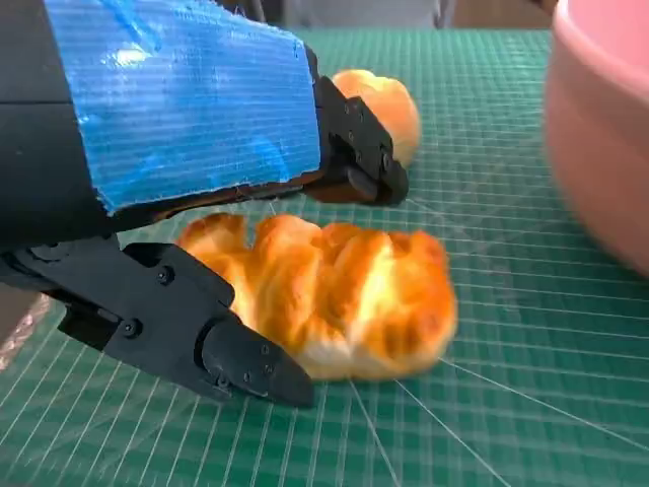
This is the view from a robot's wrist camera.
1. Where in the image can you see the round bun?
(391,100)
2. Please report the distance between the lens and the point at (586,304). (Unit: m)
0.172 metres.
3. need distance the point at (527,196) to the point at (227,444)
(Unit: m)
0.196 metres.
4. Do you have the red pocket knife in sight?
No.
